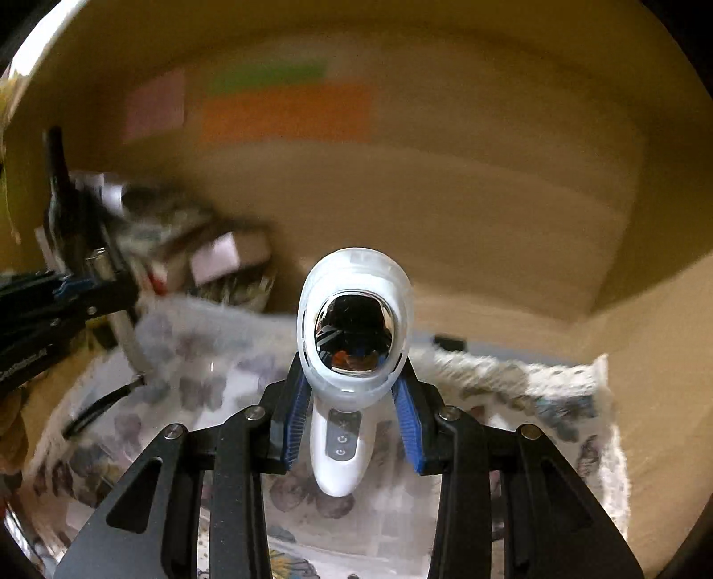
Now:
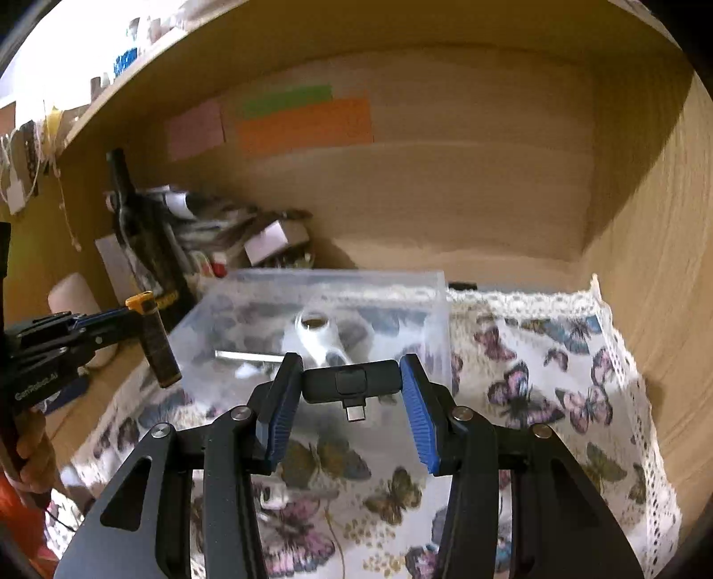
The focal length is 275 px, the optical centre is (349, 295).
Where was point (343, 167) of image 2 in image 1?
[324, 173]
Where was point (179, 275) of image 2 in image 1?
hidden
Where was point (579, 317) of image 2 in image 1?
[575, 396]
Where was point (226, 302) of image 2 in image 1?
[165, 326]
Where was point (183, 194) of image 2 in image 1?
[121, 189]
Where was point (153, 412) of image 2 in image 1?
[84, 458]
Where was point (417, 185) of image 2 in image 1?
[416, 212]
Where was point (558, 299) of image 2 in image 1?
[556, 372]
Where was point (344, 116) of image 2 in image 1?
[335, 106]
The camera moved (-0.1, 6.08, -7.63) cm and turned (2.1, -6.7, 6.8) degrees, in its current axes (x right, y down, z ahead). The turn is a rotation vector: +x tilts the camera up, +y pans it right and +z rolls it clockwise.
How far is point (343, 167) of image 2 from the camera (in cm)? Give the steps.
In image 1: (324, 173)
Lens distortion: too large to triangulate
Depth ≈ 35.0 cm
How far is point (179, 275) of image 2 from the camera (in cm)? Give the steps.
In image 1: hidden, so can't triangulate
Depth ≈ 35.3 cm
